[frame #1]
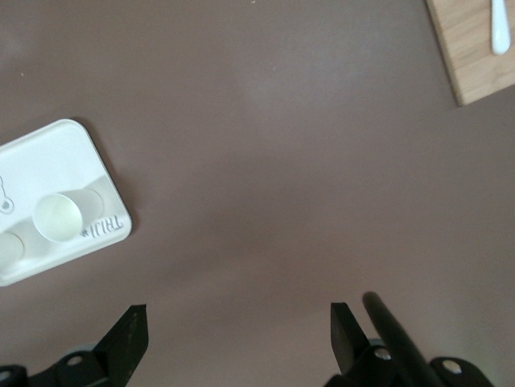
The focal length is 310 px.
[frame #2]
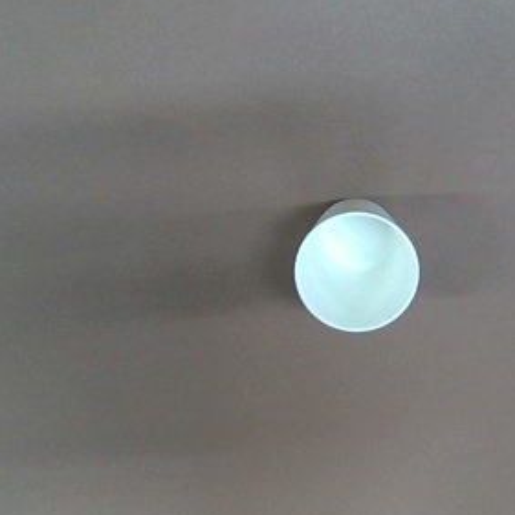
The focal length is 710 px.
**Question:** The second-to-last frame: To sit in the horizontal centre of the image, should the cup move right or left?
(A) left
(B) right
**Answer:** B

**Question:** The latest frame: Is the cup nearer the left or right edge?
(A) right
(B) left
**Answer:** A

